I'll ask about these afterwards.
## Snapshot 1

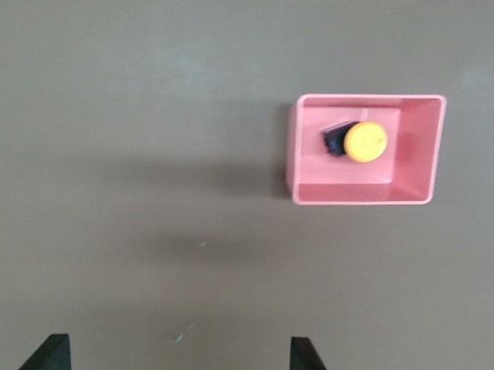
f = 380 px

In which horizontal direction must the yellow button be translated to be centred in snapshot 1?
left
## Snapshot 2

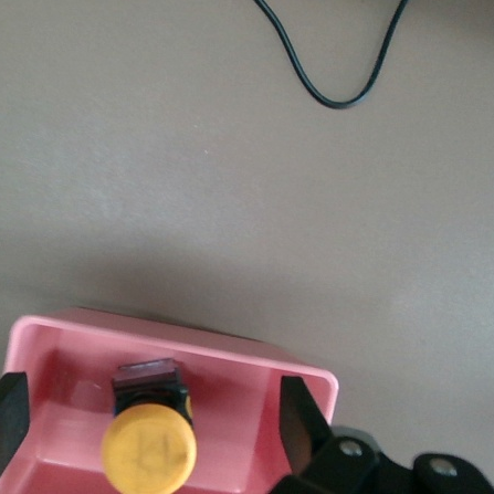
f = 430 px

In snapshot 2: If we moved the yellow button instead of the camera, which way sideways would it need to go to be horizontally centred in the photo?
right
